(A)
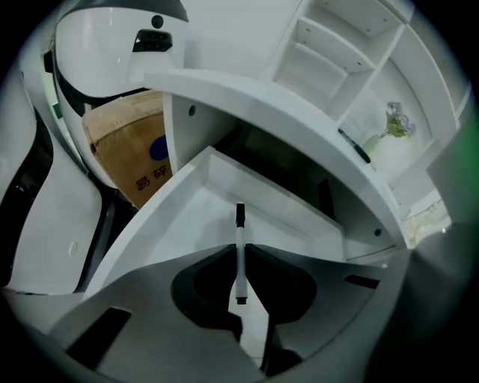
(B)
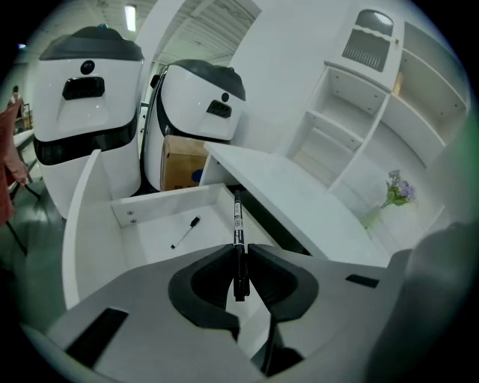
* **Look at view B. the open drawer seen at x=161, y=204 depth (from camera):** 24.3 centimetres
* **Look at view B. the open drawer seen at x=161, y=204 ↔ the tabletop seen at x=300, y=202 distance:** 32.0 centimetres
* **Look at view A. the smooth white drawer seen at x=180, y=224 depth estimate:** 18.7 centimetres
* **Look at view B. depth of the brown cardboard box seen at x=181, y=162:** 35.7 centimetres
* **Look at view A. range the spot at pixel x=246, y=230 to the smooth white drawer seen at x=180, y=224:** 12.8 centimetres
